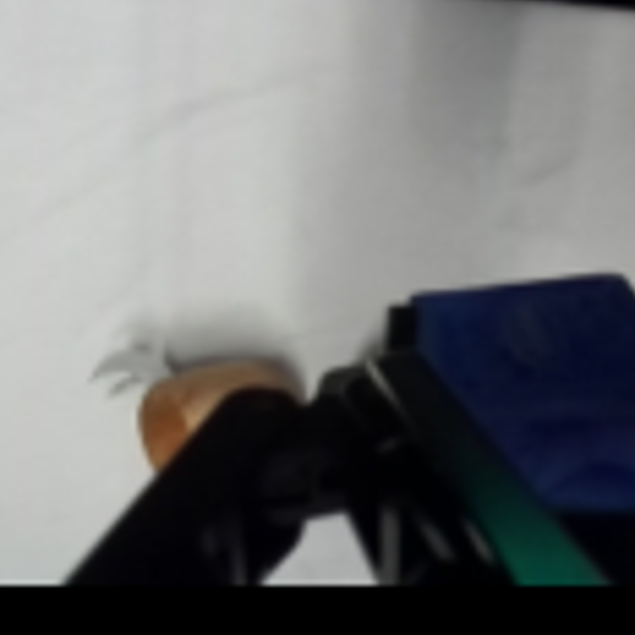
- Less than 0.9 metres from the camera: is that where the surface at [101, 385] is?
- yes
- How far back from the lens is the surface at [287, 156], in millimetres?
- ~417 millimetres
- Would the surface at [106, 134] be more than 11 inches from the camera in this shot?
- yes
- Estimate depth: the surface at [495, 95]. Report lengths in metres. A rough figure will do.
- ~0.39 metres
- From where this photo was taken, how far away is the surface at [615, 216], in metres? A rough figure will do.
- ~0.40 metres
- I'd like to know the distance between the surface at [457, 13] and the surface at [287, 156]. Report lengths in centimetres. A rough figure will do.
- ~14 centimetres
